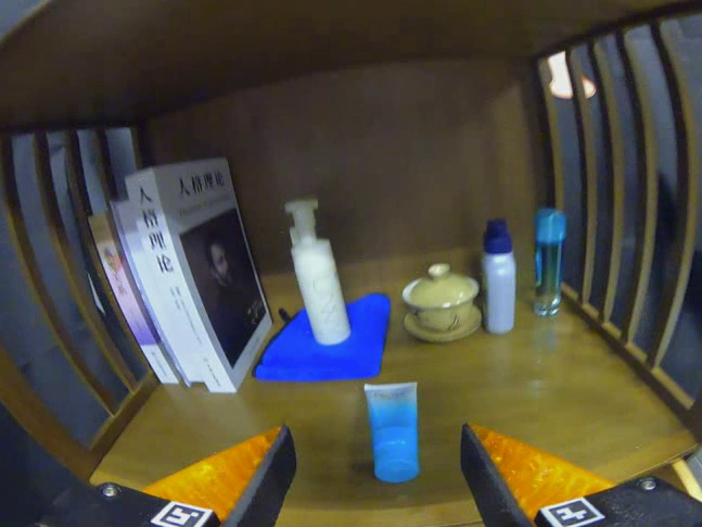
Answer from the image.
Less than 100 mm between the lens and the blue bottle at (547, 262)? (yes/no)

no

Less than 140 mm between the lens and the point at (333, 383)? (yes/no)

no

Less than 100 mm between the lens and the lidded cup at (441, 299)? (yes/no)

no

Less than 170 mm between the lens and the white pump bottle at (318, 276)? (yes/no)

no

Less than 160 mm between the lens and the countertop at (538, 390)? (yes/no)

no

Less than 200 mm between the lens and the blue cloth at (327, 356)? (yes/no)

no

